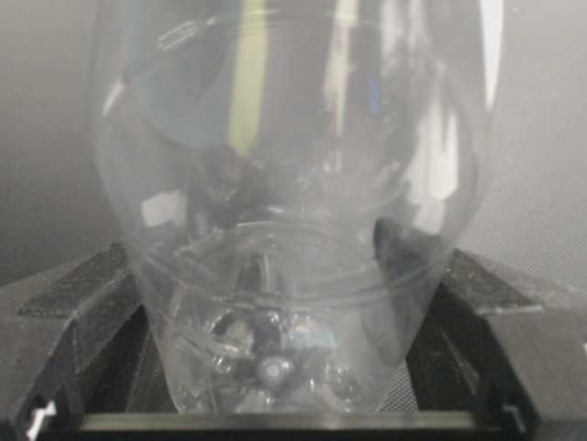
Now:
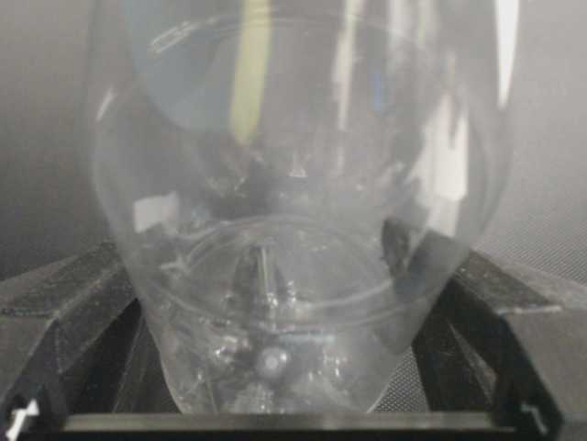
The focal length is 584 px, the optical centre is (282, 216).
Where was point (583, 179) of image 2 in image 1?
[576, 180]
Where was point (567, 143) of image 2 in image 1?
[558, 147]
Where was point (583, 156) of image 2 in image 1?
[575, 158]
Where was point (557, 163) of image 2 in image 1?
[550, 167]
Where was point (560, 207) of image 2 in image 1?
[556, 207]
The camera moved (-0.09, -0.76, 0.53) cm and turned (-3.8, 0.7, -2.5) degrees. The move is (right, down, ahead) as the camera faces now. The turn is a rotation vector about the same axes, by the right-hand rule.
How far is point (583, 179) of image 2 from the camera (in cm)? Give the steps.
Match in image 1: (576, 180)
Lens distortion: small
Corrected for the turn = (576, 180) rotated by (3.8, -0.7, 2.5) degrees = (571, 154)
Shift in y = 154 - 179 = -25 px
Pixels from centre = 154 - 216 = -62 px
Depth = (focal length · move down - pixels from centre · move ahead) / shift = (584 · (-0.76) - (-62) · 0.53) / (-25) = (-443.84 - (-32.86)) / (-25) = -410.98 / (-25) = 16.4 cm
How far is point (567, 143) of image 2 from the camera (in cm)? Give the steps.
Match in image 1: (558, 147)
Lens distortion: small
Corrected for the turn = (558, 147) rotated by (3.8, -0.7, 2.5) degrees = (555, 120)
Shift in y = 120 - 143 = -23 px
Pixels from centre = 120 - 216 = -96 px
Depth = (focal length · move down - pixels from centre · move ahead) / shift = (584 · (-0.76) - (-96) · 0.53) / (-23) = (-443.84 - (-50.88)) / (-23) = -392.96 / (-23) = 17.1 cm
